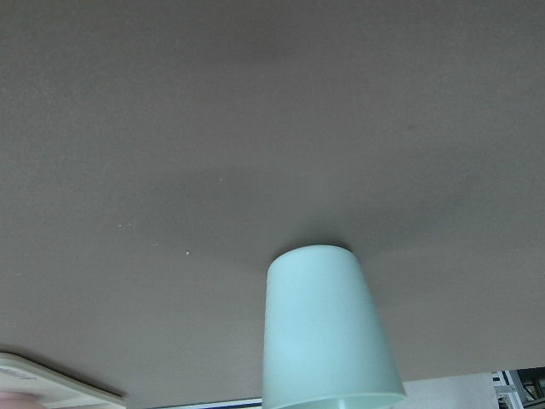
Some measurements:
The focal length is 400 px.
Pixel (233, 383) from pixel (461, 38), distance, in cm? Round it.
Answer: 53 cm.
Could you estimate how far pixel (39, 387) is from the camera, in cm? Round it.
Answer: 45 cm.
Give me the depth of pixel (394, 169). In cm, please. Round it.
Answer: 18 cm.
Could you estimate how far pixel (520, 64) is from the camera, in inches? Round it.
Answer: 5 in.
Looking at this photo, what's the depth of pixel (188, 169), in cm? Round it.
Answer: 17 cm.
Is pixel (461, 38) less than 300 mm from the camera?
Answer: Yes.
